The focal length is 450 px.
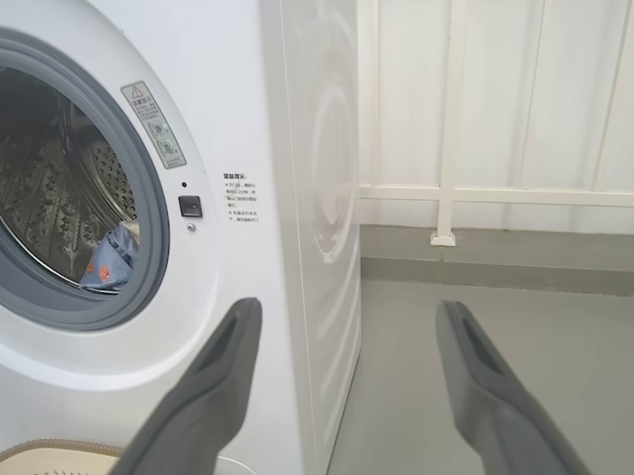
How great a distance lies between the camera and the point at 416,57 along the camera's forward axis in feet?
4.077

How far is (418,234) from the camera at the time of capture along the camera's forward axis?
4.611ft

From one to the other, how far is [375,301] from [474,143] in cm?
54.3

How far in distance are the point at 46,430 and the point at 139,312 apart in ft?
0.920

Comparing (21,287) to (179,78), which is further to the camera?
(21,287)

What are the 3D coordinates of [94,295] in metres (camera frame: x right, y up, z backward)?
(-0.308, -0.080, -0.615)

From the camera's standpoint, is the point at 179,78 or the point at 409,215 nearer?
the point at 179,78

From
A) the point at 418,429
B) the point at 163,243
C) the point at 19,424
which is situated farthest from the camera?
the point at 418,429

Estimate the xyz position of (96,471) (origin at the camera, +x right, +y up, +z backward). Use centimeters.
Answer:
(-30.4, -32.1, -58.6)

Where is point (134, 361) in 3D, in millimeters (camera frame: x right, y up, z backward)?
(-229, -156, -550)

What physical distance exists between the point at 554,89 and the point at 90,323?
4.012ft

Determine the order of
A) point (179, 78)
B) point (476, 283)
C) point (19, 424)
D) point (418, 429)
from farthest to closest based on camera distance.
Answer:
1. point (476, 283)
2. point (418, 429)
3. point (19, 424)
4. point (179, 78)

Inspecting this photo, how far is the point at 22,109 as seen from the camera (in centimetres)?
68.8

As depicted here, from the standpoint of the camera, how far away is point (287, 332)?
18.04 inches

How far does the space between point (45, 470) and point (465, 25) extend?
4.129ft

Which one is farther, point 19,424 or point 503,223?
point 503,223

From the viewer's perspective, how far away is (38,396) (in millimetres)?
598

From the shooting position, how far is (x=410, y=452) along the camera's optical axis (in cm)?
69.6

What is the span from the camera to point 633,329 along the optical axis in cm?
98.1

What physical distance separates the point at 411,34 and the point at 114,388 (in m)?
1.122

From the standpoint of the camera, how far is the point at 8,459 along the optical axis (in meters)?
0.571

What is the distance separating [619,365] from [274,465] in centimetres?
75.4

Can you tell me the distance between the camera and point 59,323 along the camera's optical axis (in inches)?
22.06
